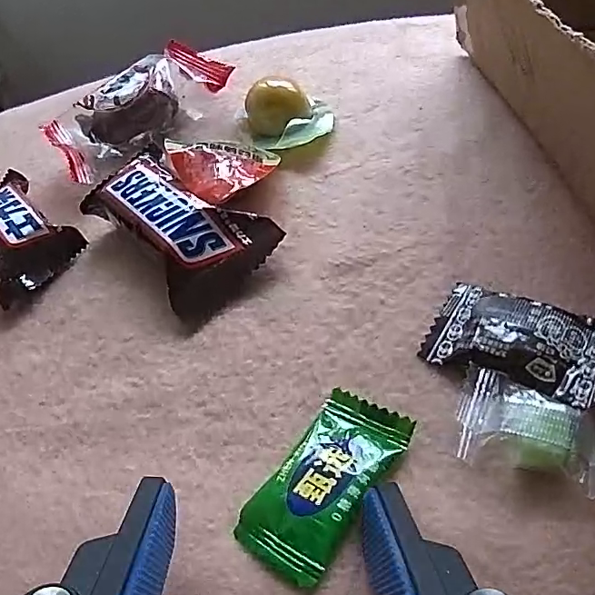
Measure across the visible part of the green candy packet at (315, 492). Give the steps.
Physical size ~ 4.8 cm
Opposite edges: (267, 566), (375, 403)
Apparent size = sqrt((375 - 267)**2 + (566 - 403)**2) = 196 px
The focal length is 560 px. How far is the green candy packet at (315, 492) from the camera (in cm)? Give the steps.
Depth = focal length * physical size / apparent size = 560 * 4.8 / 196 = 13.7 cm
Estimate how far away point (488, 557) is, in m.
0.111
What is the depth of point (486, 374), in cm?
13.2
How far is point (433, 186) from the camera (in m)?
0.178
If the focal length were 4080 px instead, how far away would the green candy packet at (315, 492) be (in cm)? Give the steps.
Depth = focal length * physical size / apparent size = 4080 * 4.8 / 196 = 99.9 cm
